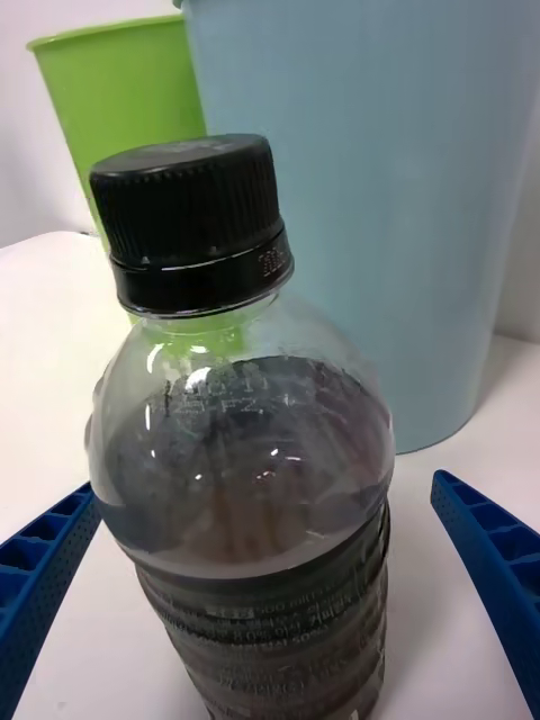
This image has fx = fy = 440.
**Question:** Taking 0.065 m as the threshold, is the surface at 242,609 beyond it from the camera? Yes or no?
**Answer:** Yes

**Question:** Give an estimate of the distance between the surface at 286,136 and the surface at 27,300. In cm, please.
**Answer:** ~45.0 cm

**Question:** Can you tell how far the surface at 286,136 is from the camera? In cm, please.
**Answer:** That's 16.2 cm.

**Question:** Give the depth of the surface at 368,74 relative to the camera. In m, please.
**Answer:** That's 0.143 m.

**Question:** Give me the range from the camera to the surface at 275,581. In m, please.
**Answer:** Maybe 0.085 m.

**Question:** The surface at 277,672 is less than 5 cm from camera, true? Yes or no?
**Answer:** No

